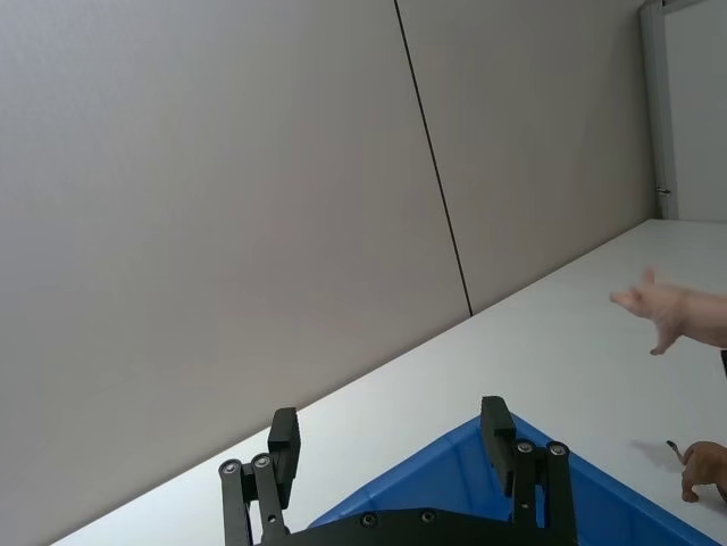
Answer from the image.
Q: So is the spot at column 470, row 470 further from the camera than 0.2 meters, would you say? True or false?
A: True.
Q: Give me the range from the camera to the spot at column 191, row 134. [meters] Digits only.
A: 0.465
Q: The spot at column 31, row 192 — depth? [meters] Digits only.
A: 0.410
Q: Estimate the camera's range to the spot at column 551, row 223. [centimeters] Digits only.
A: 70.8
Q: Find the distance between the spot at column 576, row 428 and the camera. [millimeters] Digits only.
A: 404
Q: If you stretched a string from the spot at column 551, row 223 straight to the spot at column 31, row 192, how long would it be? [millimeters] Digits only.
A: 673
